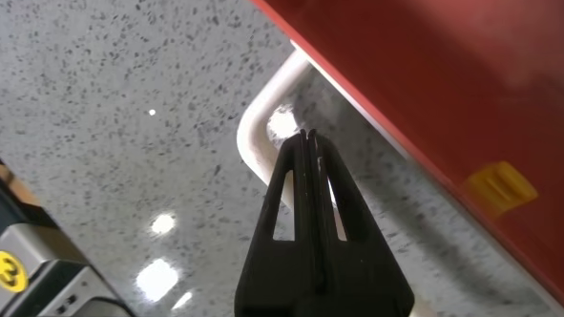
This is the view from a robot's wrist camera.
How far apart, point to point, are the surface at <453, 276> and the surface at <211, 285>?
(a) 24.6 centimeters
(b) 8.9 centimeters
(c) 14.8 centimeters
(c)
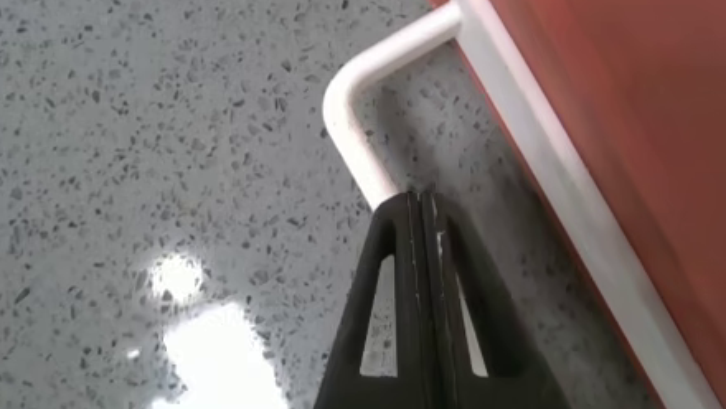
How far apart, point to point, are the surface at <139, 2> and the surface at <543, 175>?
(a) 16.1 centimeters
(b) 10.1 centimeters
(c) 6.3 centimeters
(a)
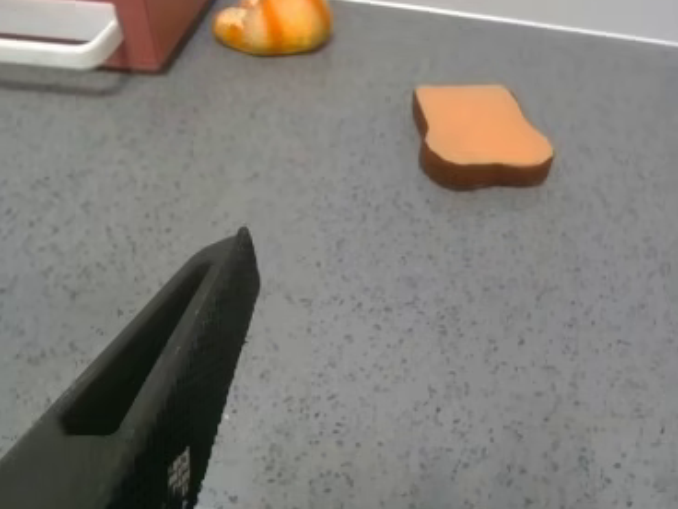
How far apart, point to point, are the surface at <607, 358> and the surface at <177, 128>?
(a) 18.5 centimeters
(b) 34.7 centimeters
(b)
